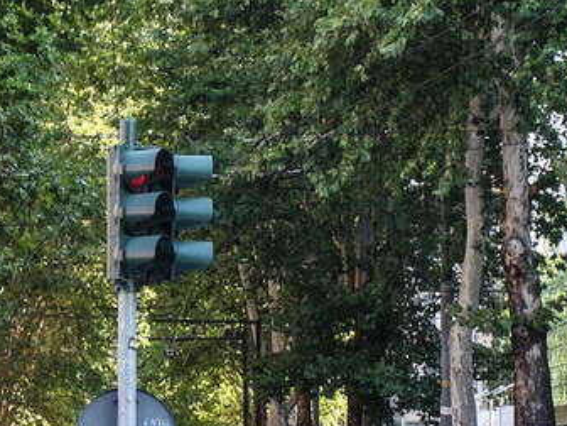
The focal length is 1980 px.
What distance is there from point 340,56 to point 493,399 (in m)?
26.9

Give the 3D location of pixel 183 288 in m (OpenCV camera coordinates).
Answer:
(-2.81, 2.10, 55.21)

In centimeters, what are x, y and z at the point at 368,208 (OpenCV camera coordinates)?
(176, -8, 4154)

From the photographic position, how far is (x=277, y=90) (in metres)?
27.9

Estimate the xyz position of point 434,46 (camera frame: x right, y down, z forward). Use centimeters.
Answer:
(193, -213, 2583)

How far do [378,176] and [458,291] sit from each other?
9316 millimetres

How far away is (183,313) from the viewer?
2370 inches

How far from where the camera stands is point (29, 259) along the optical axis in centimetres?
5068

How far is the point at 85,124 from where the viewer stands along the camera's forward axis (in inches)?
2129

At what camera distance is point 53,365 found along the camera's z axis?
59877mm

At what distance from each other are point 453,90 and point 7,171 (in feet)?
27.5

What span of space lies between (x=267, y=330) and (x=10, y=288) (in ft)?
25.5

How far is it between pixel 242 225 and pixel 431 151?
13301 mm

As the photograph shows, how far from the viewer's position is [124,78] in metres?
41.8

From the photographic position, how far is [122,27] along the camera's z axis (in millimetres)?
40386

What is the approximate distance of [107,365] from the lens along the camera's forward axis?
65.3 m

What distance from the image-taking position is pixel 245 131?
114 feet
